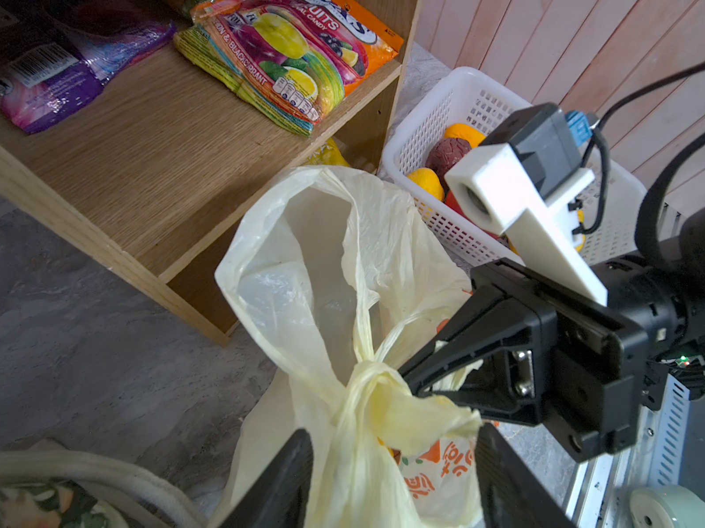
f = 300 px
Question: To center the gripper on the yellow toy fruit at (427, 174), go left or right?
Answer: right

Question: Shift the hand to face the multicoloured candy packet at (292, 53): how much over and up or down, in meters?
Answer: left 0.080 and up 0.130

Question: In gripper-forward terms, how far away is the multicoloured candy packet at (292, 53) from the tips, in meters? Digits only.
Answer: 0.236

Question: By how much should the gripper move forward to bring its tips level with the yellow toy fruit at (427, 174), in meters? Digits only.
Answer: 0.363

